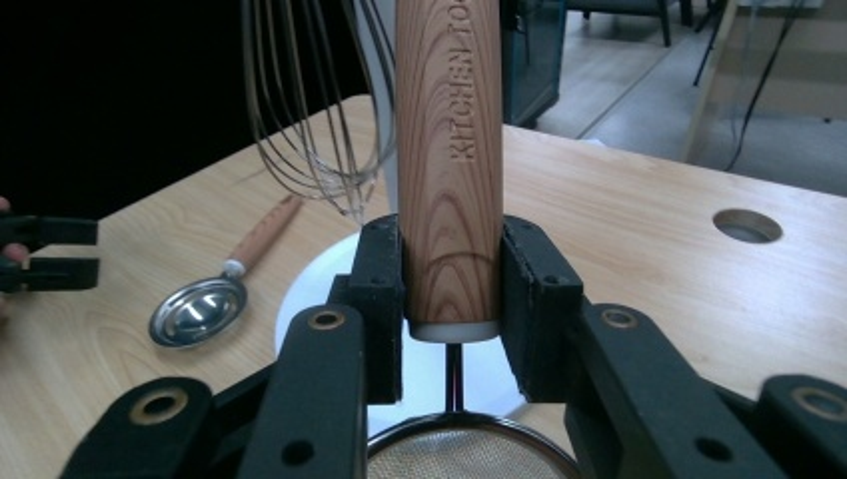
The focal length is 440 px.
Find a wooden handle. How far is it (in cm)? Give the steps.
Pixel: (448, 28)
Edge pixels: (399, 172), (499, 170)
Size in pixels = sqrt((499 - 399)^2 + (172 - 170)^2) = 100 px
Physical size: about 2.2 cm
Distance = focal length * physical size / size in pixels = 440 * 2.2 / 100 = 9.7 cm
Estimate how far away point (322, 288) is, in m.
0.338
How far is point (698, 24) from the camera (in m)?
2.955
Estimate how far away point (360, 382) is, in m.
0.059
